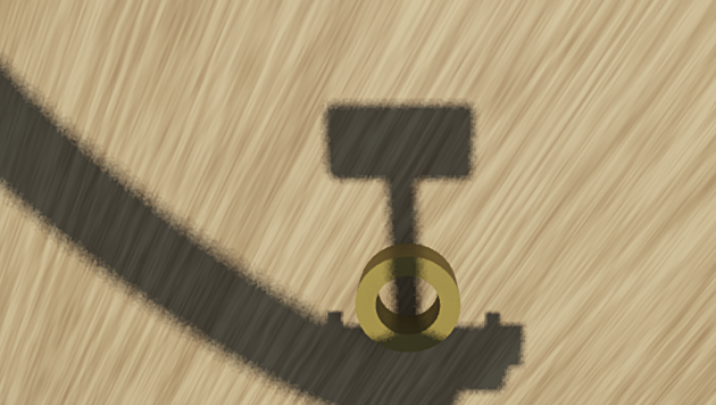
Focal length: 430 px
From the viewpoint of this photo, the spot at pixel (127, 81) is 22.1 centimetres away.
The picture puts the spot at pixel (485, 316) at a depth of 22.8 centimetres.
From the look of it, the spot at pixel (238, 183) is 22.7 centimetres from the camera.
